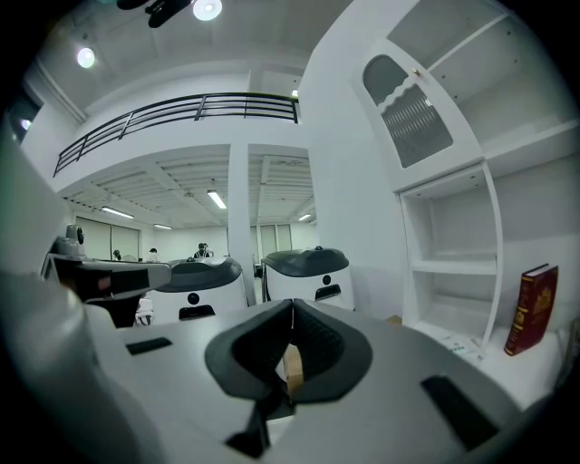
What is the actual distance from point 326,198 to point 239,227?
3.188 feet

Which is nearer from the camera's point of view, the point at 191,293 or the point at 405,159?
the point at 405,159

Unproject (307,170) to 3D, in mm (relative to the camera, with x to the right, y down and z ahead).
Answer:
(323, -1291, 2764)

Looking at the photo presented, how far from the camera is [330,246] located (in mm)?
1383

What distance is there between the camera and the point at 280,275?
72.7 cm

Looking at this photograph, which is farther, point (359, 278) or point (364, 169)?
point (359, 278)

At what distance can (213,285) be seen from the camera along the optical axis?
22.80 inches

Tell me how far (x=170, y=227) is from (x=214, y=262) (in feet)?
20.515

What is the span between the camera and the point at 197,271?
559 mm

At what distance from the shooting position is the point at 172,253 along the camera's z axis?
15.452 ft

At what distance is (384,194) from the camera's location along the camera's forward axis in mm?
709

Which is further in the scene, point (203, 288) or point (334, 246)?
point (334, 246)

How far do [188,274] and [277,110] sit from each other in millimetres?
2730

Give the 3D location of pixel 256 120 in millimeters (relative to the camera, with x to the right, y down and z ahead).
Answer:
(-506, -1532, 1563)

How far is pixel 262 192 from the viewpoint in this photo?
3.404 metres

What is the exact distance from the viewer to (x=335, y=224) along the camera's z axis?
4.138ft

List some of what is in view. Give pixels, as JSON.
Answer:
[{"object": "round ceiling lamp", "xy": [206, 8]}, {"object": "bowed railing", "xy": [181, 110]}]

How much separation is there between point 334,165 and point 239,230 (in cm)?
115.4
